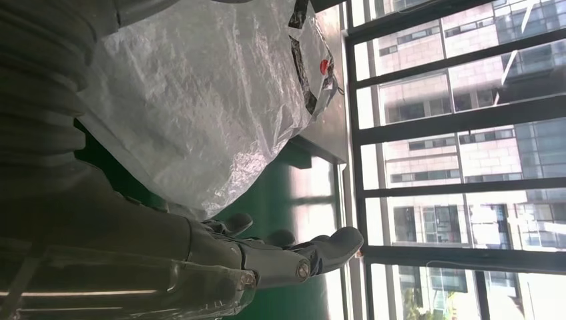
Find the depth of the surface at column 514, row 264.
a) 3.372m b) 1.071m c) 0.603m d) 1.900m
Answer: d)
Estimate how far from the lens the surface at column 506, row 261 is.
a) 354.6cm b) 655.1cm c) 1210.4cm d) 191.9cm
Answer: d)
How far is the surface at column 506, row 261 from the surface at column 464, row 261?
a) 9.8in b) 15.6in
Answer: a)
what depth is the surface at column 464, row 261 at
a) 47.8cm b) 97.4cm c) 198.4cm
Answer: c)
